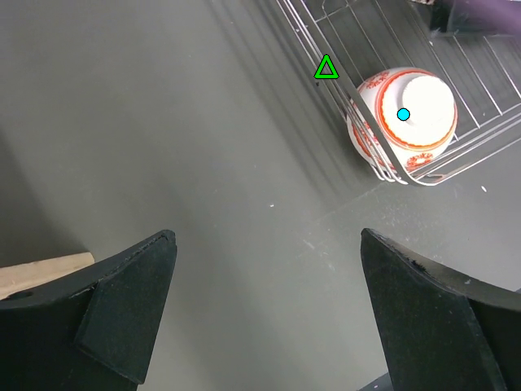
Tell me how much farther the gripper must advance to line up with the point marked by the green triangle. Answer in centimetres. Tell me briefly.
I'd say 27.8 centimetres.

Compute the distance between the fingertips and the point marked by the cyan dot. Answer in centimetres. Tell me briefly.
About 21.3 centimetres.

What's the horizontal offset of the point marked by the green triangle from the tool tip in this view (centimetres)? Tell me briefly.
I'd say 6.9 centimetres to the right.

